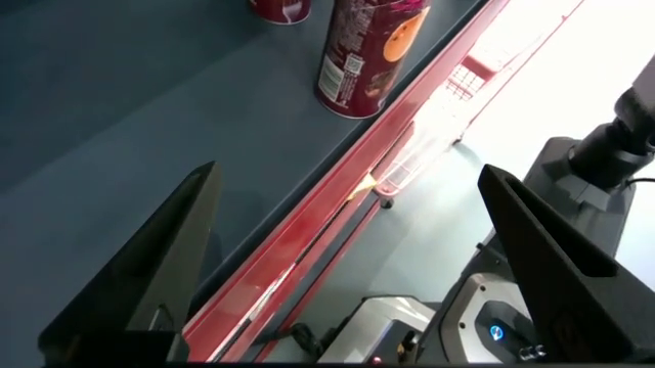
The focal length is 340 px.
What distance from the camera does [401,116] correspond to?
33.9 cm

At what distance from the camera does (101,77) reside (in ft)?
0.894

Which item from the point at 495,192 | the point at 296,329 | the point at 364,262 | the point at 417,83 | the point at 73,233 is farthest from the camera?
the point at 364,262

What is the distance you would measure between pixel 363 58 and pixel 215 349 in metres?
0.230

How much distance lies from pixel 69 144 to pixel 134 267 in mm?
214

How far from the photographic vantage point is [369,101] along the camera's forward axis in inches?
11.30

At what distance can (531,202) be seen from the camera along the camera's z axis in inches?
4.09

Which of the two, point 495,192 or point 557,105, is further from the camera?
point 557,105

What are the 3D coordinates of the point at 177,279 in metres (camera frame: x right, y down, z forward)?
(-0.039, 0.023, 0.088)

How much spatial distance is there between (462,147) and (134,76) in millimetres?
1631

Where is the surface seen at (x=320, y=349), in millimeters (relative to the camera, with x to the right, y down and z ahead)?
(-17, 479, 1014)

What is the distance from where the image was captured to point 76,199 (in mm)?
220

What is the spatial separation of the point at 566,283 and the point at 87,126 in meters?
0.298

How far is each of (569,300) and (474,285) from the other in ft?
1.290

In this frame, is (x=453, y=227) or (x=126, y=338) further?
(x=453, y=227)

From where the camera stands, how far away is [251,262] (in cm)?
21.9

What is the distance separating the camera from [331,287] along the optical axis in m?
1.173

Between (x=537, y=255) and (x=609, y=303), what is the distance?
0.022m

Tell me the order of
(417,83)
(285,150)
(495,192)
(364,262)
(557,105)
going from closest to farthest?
1. (495,192)
2. (285,150)
3. (417,83)
4. (364,262)
5. (557,105)

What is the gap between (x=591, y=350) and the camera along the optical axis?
0.074 metres

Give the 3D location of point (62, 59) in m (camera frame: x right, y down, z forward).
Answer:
(-0.216, -0.108, 0.273)

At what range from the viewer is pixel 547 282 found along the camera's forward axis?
89 millimetres
